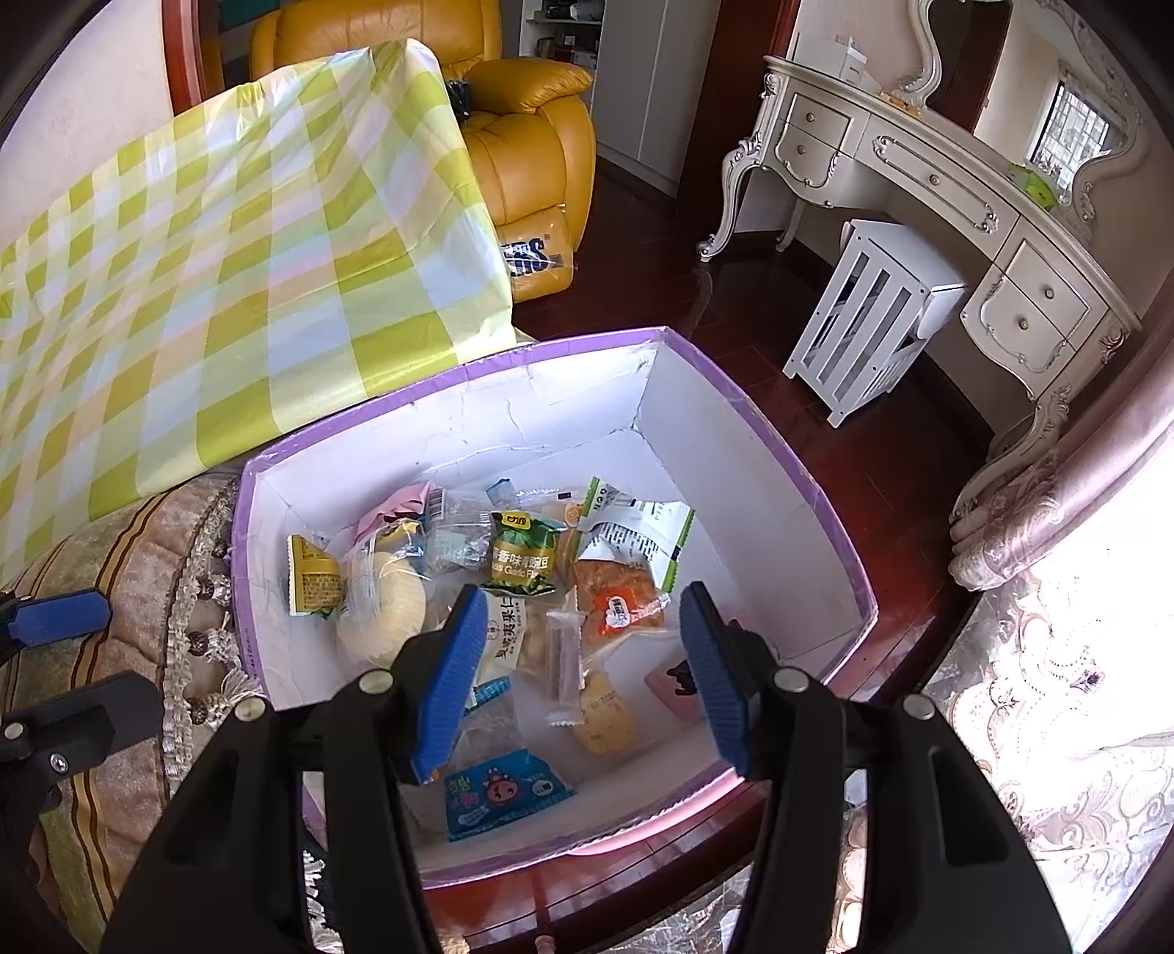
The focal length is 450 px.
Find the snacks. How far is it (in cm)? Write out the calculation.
Location: (514, 588)
Opposite edges: (514, 592), (530, 514)
Apparent span = √((530 − 514)² + (592 − 514)²) = 80 px
True span ≈ 5.1 cm
Depth = focal length × true span ÷ apparent span = 450 × 5.1 ÷ 80 = 28.7 cm
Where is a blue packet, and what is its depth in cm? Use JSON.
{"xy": [507, 797], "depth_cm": 20.5}
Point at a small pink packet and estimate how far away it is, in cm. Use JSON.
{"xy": [672, 683], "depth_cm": 27.3}
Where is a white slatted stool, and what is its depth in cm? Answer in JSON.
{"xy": [866, 323], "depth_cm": 83.3}
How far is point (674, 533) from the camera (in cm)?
26.7
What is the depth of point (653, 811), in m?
0.152
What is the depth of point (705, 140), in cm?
119.3
